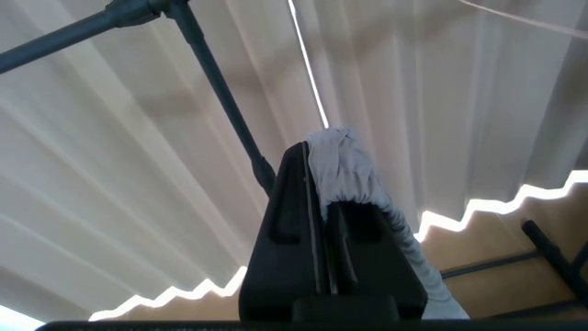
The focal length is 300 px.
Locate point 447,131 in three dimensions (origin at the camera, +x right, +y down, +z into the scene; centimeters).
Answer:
(44.3, -9.3, 83.3)

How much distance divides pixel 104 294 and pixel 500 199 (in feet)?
5.20

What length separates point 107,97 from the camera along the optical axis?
2.097ft

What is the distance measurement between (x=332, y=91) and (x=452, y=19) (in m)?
0.29

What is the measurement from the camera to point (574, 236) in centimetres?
99.9

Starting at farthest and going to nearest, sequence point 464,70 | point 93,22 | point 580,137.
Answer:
point 580,137 → point 464,70 → point 93,22

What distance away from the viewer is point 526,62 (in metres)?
0.72

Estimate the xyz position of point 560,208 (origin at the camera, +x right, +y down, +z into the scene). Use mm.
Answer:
(983, 160, 1070)

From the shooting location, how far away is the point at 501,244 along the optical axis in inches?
41.52

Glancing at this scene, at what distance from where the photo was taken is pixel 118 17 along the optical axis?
30.0cm

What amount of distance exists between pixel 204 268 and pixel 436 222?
3.000 ft

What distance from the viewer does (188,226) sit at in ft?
3.19

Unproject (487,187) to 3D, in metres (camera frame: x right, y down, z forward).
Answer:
(0.688, 0.079, 1.031)

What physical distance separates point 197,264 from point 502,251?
43.18 inches

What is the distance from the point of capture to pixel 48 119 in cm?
65.3

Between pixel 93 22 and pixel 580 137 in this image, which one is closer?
pixel 93 22

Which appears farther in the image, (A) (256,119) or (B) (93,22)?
(A) (256,119)

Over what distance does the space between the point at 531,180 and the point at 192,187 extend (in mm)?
1134

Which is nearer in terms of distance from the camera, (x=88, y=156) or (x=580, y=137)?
(x=88, y=156)

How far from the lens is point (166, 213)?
0.91m

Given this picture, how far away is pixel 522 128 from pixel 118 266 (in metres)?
1.39

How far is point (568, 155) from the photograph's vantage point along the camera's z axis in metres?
0.96

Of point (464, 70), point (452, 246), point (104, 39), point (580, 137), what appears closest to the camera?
point (104, 39)
